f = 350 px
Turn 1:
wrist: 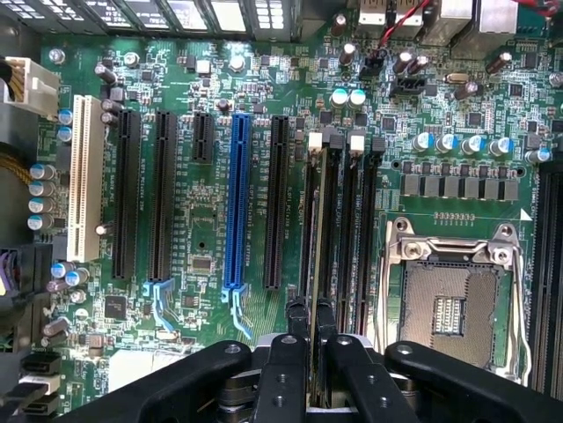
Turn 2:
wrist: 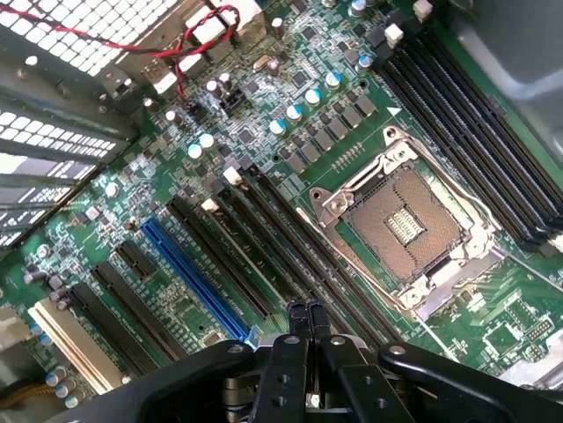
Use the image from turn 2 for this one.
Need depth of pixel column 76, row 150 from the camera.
6.7 inches
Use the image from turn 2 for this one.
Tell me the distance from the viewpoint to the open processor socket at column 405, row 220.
8.1 inches
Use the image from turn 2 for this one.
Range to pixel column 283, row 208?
7.9 inches
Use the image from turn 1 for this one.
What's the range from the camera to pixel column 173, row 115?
7.2 inches
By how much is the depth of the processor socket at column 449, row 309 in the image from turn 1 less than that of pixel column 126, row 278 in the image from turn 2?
1.1 inches
